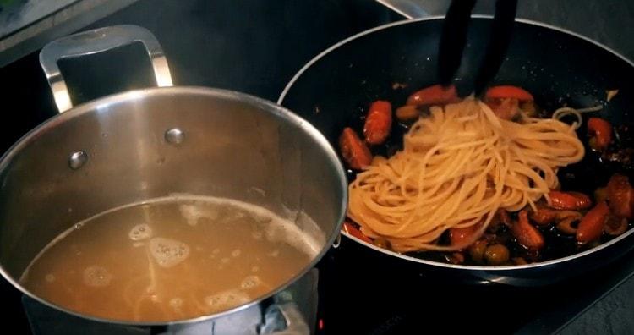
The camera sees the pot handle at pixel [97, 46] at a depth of 85.4 centimetres.
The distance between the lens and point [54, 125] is 80.7 centimetres.
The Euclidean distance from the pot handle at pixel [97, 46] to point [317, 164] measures 18.1 centimetres.
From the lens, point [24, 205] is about 82.1 centimetres away.
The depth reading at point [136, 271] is 82.0 centimetres.
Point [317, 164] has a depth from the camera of 81.6 centimetres.
